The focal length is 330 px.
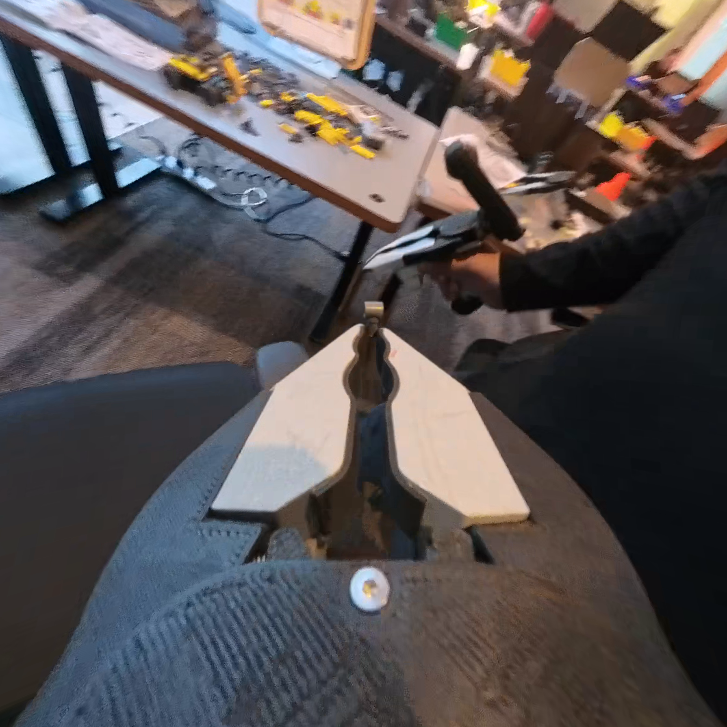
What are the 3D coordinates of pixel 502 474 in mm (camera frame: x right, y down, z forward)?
(31, 24, 71)

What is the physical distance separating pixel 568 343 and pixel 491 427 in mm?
233

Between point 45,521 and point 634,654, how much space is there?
2.172ft

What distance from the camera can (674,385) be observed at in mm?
184

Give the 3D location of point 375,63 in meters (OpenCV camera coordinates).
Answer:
(0.114, -2.535, 2.746)

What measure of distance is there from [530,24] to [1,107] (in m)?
4.514

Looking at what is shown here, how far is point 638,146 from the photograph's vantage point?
7.016ft

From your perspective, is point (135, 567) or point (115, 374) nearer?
point (135, 567)

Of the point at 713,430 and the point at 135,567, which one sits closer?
the point at 135,567

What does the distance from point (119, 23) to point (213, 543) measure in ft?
4.121

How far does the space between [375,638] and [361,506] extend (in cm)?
42.1

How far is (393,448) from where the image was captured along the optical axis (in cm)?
7.8

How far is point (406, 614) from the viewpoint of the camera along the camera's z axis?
0.155 ft

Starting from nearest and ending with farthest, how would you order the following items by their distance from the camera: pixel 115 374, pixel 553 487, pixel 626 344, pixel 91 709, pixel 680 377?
pixel 91 709
pixel 553 487
pixel 680 377
pixel 626 344
pixel 115 374

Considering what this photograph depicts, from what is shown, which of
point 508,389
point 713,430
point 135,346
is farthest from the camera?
point 135,346

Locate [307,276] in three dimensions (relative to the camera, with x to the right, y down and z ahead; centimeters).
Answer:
(-25.4, -40.4, 153.8)

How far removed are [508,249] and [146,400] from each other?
31.93 inches

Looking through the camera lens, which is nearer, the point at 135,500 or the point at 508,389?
the point at 508,389

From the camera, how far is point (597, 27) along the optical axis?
1.603 meters

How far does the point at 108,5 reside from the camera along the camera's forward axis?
774 mm

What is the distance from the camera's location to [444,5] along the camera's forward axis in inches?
87.47

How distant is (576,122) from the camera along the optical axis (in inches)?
43.76

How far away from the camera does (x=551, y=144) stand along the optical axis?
3.686ft
